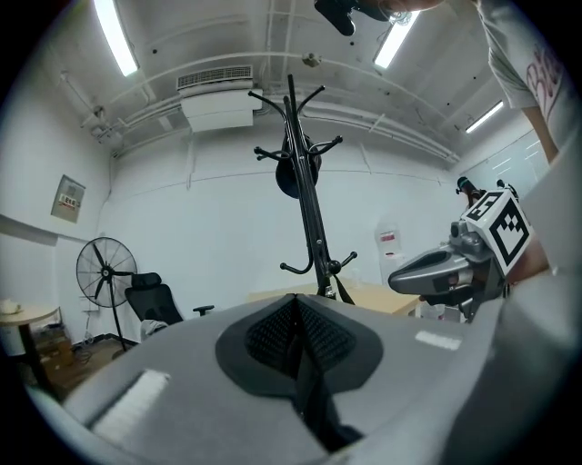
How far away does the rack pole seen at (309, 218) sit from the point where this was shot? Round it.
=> 34 cm
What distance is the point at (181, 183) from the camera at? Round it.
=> 138 cm
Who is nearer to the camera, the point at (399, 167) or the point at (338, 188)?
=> The point at (338, 188)
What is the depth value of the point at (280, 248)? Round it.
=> 143 cm
